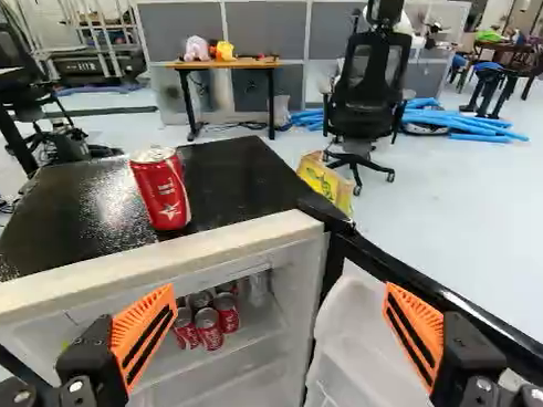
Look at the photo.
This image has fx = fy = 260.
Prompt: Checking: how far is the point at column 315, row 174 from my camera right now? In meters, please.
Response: 1.79 meters

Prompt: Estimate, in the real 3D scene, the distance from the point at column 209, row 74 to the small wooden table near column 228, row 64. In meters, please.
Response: 0.72 meters

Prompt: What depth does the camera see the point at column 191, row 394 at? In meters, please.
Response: 0.63 meters

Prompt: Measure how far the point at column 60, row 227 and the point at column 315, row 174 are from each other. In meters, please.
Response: 1.55 meters

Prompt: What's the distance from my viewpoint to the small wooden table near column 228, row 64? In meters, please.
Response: 2.52 meters

